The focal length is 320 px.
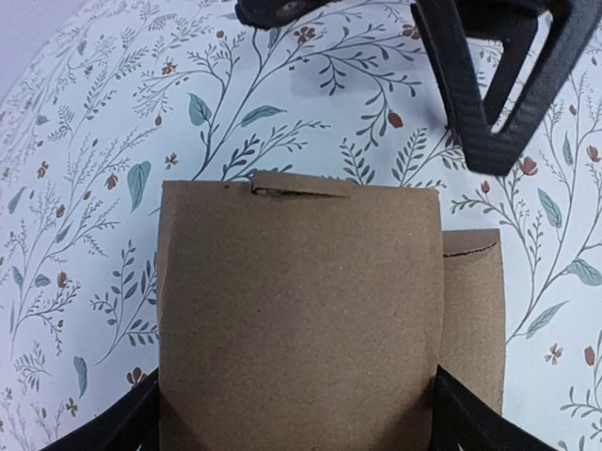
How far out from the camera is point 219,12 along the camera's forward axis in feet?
0.737

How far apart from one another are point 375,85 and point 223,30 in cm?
13.1

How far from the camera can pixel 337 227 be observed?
0.258 ft

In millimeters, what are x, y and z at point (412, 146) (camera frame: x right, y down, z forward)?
(60, -39, 159)

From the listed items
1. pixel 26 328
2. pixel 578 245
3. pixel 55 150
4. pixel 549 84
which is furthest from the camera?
pixel 55 150

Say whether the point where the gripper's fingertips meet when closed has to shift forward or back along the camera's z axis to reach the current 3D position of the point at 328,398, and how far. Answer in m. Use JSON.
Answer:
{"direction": "back", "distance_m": 0.021}

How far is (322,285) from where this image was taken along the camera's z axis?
7.6cm

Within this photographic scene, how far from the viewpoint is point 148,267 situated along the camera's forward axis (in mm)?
167

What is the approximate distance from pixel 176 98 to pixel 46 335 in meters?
0.194

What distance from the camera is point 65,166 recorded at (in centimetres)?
20.8

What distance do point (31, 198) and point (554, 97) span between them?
33.7cm

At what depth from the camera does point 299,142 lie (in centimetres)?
17.2

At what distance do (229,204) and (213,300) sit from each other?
0.024 metres

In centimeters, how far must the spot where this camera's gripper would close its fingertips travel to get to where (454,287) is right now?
8.0

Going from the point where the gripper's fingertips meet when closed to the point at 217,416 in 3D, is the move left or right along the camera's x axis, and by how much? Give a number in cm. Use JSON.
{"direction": "left", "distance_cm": 2.1}

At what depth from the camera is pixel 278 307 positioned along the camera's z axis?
74mm

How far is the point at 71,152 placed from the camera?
0.211 m

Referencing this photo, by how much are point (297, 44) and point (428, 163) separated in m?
0.119

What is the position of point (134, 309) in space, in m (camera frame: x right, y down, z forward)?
(-0.093, 0.051, 0.161)

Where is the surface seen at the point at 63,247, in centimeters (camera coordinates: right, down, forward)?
(-16.7, 1.9, 18.5)

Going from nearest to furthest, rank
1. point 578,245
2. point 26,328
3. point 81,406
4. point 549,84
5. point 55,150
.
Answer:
point 549,84 → point 578,245 → point 81,406 → point 26,328 → point 55,150

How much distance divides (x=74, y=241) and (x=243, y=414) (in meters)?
0.185

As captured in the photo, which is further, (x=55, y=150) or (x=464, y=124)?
(x=55, y=150)

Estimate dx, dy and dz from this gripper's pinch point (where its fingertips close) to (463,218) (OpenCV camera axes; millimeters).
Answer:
(80, -54, 50)

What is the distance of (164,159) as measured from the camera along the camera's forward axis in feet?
0.613

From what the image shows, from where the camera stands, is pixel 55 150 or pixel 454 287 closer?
pixel 454 287

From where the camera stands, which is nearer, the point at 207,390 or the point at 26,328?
the point at 207,390
